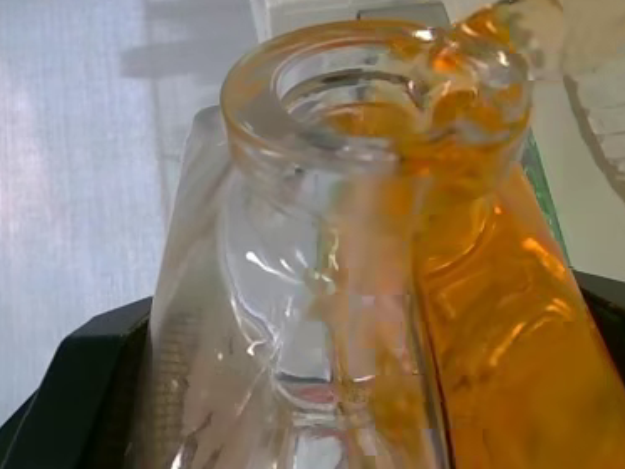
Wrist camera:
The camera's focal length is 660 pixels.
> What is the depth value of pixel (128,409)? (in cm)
7.1 centimeters.
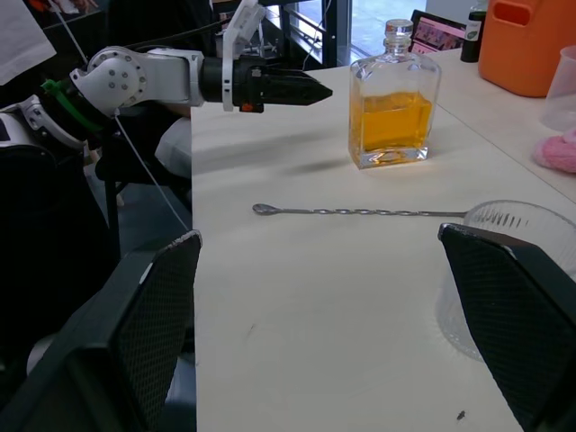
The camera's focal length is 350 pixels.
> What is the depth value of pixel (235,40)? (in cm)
36.7 centimeters.
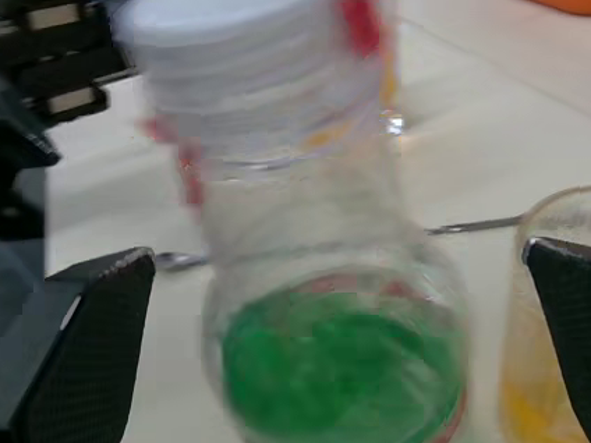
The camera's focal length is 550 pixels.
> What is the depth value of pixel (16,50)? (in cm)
21.7 centimeters.
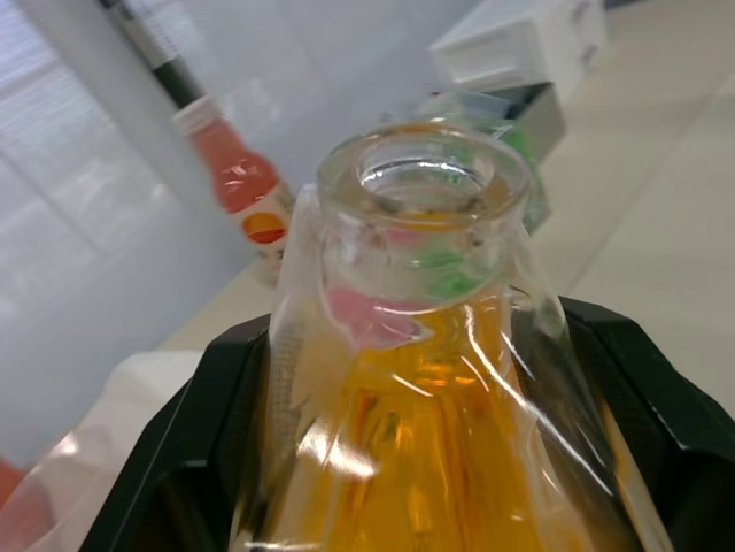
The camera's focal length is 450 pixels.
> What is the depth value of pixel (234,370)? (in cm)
6.9 centimeters.
